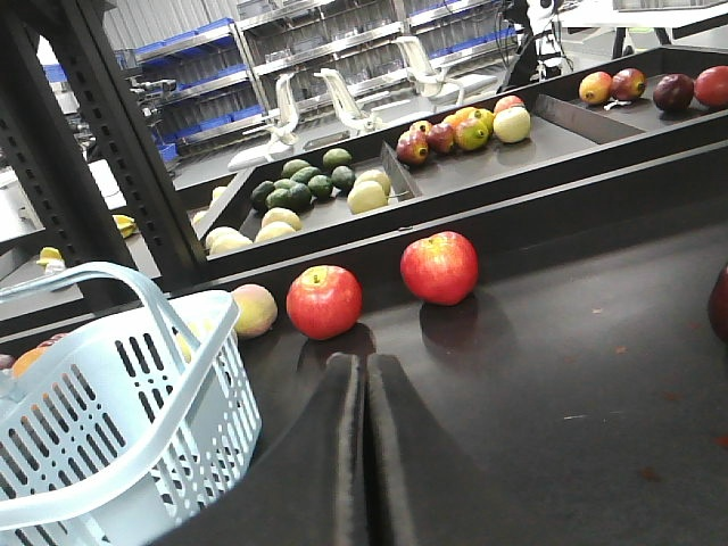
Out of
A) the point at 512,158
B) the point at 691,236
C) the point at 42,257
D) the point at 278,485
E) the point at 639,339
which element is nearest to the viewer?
the point at 278,485

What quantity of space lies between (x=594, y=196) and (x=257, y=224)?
0.77 metres

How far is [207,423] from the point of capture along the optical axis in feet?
1.52

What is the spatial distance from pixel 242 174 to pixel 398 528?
1532mm

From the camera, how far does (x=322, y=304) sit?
69.3 cm

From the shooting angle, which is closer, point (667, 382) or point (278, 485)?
point (278, 485)

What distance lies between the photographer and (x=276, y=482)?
0.07 m

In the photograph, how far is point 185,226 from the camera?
0.90 meters

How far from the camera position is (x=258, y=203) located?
1.36m

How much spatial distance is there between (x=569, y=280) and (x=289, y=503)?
0.68m

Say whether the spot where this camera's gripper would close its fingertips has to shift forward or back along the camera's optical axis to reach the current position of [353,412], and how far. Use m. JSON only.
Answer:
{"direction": "back", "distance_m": 0.028}

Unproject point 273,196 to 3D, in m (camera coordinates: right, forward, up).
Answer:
(-0.202, 1.314, 0.145)

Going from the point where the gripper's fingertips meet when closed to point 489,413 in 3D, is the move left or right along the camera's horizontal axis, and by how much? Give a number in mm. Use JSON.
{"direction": "right", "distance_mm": 118}

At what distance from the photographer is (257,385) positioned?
0.68m

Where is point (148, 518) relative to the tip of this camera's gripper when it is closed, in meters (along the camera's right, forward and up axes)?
(-0.138, 0.252, -0.140)

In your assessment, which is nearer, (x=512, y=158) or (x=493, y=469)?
(x=493, y=469)

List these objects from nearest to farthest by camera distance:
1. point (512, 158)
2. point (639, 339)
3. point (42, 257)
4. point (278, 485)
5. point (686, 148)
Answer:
point (278, 485) → point (639, 339) → point (686, 148) → point (512, 158) → point (42, 257)

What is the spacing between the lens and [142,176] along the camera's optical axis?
817mm

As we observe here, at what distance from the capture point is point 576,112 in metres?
1.25

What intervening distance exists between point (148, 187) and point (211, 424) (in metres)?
0.47

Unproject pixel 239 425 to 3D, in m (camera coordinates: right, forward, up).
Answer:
(-0.113, 0.530, -0.157)

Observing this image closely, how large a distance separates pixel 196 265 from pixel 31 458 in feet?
1.45

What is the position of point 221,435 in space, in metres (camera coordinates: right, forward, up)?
(-0.120, 0.489, -0.153)

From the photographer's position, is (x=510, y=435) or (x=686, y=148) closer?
(x=510, y=435)

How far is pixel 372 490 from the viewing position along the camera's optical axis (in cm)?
10.0

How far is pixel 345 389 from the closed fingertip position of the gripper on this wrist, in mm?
23

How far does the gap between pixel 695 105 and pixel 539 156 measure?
328 mm
